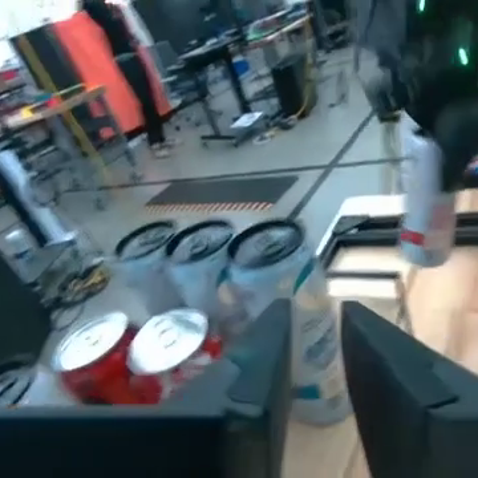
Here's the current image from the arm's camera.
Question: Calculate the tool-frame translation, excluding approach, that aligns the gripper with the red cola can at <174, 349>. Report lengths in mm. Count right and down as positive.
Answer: (-73, 95)

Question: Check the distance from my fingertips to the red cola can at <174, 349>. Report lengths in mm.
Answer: 175

